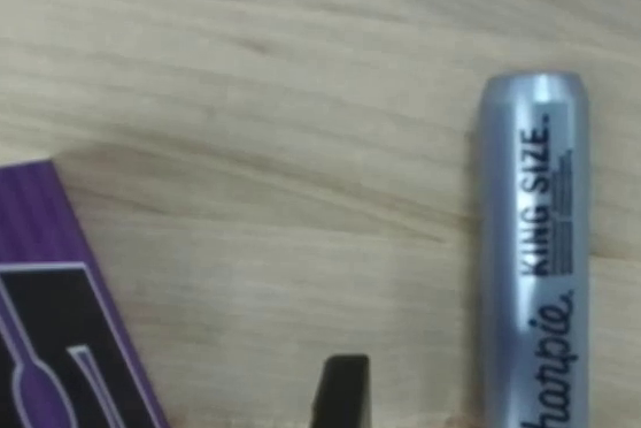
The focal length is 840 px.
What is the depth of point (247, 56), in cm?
16.5
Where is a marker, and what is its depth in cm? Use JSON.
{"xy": [538, 288], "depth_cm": 16.1}
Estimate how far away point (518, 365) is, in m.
0.164
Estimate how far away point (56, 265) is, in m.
0.154
